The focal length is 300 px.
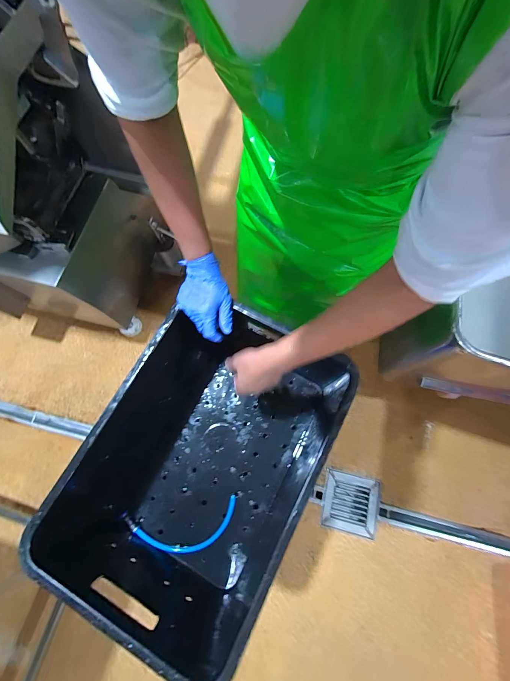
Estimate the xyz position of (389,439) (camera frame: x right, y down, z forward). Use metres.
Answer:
(0.532, 0.387, 1.169)

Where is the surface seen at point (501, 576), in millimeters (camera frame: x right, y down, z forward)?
(870, 829, 1058)

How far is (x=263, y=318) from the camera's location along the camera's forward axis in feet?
1.773

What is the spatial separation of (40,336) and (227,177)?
1.233 m

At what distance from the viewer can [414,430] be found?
1.172 meters

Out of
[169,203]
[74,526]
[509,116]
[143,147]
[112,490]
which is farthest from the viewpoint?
[112,490]

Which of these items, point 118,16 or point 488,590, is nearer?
point 118,16

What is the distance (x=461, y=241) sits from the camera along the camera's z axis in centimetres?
21.5

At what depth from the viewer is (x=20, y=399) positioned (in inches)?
48.22

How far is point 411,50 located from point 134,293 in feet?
3.918

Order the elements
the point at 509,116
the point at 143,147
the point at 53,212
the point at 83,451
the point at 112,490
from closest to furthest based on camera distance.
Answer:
the point at 509,116, the point at 143,147, the point at 83,451, the point at 112,490, the point at 53,212

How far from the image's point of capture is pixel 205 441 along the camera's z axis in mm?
710

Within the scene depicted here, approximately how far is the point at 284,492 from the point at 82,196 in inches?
39.94

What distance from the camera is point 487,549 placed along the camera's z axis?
3.621 feet

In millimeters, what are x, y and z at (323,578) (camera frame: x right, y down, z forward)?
(233, 796, 1012)

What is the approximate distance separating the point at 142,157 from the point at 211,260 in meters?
0.181

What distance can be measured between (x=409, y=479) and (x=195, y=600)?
2.890 ft

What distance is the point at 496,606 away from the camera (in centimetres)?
103.3

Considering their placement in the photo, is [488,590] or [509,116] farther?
[488,590]

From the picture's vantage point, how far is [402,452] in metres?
1.144

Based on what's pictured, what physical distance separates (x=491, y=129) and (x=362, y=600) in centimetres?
131.4

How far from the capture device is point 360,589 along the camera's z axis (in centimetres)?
101.5
